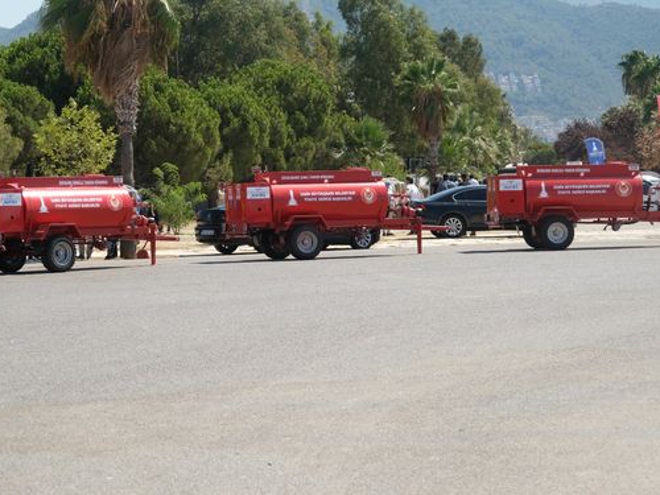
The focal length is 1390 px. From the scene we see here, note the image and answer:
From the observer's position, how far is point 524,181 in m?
30.7

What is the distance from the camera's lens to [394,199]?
3225 centimetres

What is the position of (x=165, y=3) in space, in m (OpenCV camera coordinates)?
(-3.89, -5.78, 32.80)

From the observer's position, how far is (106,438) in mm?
9238

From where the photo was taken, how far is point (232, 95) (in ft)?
211

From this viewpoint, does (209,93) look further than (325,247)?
Yes

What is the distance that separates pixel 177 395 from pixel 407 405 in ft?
6.18

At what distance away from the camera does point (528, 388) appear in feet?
36.8

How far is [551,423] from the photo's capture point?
9.67 m

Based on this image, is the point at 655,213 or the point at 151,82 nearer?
the point at 655,213

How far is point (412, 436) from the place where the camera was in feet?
30.4

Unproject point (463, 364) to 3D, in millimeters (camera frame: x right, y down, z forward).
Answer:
(1216, 1066, 12589)

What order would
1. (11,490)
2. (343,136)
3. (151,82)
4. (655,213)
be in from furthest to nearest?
(343,136) > (151,82) > (655,213) > (11,490)

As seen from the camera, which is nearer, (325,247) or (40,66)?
(325,247)

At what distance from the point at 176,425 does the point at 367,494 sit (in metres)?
2.46

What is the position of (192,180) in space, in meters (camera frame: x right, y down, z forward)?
(-5.76, -2.81, 57.86)

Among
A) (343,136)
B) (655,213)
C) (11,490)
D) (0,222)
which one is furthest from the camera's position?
(343,136)

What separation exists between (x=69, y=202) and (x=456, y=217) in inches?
568

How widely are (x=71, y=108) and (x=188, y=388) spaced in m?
38.2

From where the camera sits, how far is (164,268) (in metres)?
26.9

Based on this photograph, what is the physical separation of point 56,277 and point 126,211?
134 inches

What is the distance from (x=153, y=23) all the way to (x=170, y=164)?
70.2ft

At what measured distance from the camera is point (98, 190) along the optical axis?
91.2 feet
